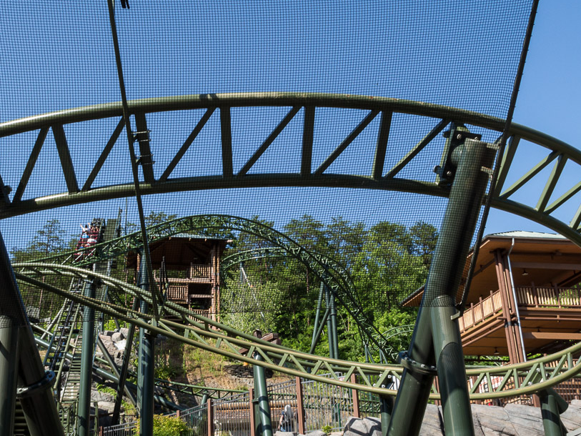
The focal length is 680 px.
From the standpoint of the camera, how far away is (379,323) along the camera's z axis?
1272 inches

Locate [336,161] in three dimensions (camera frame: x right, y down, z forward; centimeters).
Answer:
(41, -51, 624)

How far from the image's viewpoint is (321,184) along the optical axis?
6298mm

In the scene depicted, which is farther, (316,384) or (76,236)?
(316,384)

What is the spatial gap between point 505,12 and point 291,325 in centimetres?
2652

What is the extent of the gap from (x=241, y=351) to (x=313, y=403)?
1408 cm

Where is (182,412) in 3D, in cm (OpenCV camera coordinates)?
(-304, 546, 1890)

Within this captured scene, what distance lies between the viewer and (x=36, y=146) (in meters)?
5.71

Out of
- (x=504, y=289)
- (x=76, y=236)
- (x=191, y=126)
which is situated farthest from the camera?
(x=504, y=289)

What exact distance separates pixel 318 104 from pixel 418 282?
9.41ft

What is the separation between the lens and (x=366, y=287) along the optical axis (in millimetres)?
10463

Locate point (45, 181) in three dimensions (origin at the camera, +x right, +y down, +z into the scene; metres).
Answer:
(-2.15, -0.32, 5.87)

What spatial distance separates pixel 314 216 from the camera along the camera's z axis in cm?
680

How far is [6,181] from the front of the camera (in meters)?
5.79

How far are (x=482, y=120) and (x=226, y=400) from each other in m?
13.9

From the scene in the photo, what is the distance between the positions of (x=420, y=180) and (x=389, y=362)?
11416 mm

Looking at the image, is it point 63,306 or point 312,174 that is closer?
point 312,174

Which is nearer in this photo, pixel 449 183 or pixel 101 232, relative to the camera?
pixel 449 183

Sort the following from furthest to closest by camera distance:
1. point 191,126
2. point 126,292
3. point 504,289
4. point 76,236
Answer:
point 504,289 → point 126,292 → point 76,236 → point 191,126

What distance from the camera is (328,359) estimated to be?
1033cm

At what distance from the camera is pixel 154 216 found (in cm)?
854

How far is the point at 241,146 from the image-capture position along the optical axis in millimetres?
6093

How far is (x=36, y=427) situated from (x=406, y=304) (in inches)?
937
